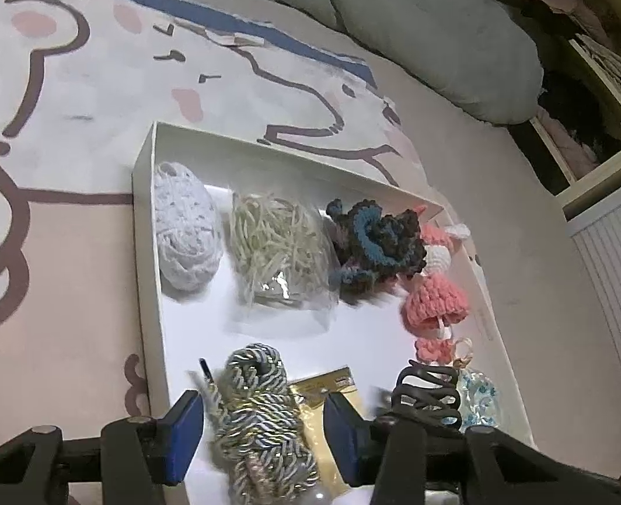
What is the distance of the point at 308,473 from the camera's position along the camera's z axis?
209 mm

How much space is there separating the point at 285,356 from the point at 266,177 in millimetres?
137

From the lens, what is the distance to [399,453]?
8.3 cm

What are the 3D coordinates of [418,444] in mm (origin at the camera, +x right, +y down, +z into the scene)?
(25, 41, 88)

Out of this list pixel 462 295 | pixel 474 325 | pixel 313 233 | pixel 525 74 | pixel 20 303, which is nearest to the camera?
pixel 20 303

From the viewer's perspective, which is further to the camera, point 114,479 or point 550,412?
point 550,412

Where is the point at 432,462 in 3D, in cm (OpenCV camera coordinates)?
(2.9, 4.7, 9.0)

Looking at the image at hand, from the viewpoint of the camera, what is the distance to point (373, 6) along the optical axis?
72.2 centimetres

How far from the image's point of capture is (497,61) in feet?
3.12

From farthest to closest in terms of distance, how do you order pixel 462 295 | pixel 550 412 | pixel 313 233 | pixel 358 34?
pixel 358 34, pixel 550 412, pixel 462 295, pixel 313 233

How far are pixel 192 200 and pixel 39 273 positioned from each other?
0.10m

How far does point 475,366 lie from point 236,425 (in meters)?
0.27

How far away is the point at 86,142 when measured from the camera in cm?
27.3

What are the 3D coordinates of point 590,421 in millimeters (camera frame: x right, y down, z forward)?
(511, 279, 617)

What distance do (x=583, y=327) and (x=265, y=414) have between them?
83.2 cm

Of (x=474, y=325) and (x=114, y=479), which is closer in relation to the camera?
(x=114, y=479)

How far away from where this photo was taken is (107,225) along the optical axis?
25.4cm

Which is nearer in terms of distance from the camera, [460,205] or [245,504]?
[245,504]

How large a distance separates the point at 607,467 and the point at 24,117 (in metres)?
0.97

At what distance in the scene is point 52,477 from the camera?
0.07 metres

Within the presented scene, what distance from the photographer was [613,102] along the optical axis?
955 mm

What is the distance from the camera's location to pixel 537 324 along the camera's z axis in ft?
2.05

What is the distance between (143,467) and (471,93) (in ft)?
3.44
